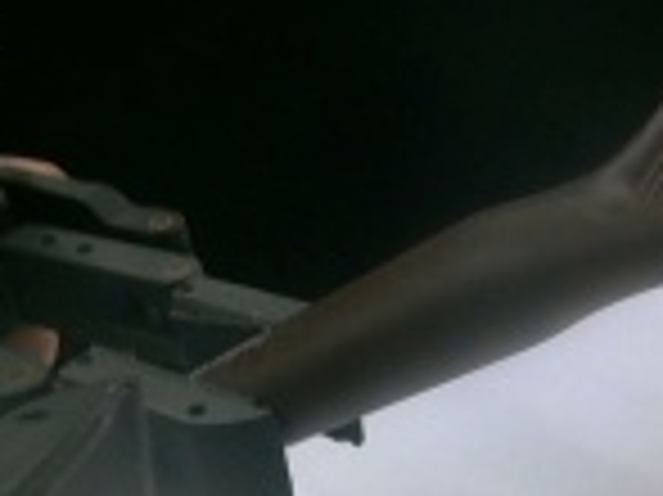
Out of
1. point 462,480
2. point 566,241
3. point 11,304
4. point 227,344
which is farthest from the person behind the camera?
point 462,480

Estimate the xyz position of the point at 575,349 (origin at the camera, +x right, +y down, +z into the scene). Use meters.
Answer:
(0.101, 0.042, 0.395)

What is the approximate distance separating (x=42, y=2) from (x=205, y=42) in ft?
0.620

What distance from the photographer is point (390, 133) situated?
139.9 centimetres

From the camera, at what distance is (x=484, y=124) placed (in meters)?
1.450

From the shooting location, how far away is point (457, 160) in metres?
1.442

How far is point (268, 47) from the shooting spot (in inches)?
52.25

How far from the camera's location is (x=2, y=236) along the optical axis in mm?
222

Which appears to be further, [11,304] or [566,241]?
[11,304]

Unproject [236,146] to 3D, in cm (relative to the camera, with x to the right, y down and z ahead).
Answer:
(-11.5, -12.8, 132.8)

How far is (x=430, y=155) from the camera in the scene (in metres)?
1.426

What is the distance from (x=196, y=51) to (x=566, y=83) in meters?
0.553

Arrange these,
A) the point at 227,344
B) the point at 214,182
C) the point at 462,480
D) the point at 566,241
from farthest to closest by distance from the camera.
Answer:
1. the point at 214,182
2. the point at 462,480
3. the point at 227,344
4. the point at 566,241

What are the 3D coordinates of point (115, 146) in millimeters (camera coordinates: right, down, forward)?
(-255, -120, 1273)

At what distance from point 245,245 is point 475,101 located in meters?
0.395

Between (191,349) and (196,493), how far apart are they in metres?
0.044

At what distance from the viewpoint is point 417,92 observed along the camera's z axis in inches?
55.35

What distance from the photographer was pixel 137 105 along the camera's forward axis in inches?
50.32

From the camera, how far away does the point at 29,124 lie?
1236mm

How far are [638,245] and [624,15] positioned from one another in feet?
4.925

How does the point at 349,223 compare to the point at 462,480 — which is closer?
the point at 462,480

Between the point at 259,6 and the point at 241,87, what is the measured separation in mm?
104
